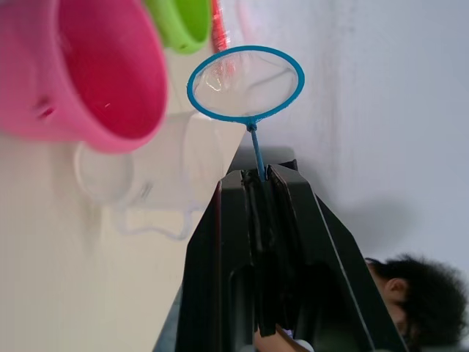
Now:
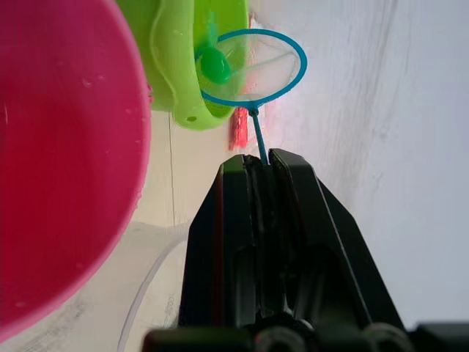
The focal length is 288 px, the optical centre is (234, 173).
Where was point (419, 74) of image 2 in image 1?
out of view
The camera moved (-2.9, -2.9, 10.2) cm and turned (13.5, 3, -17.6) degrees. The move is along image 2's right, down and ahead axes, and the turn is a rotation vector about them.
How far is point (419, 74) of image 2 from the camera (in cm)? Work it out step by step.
In image 1: out of view, so can't triangulate
Depth ≈ 57.7 cm
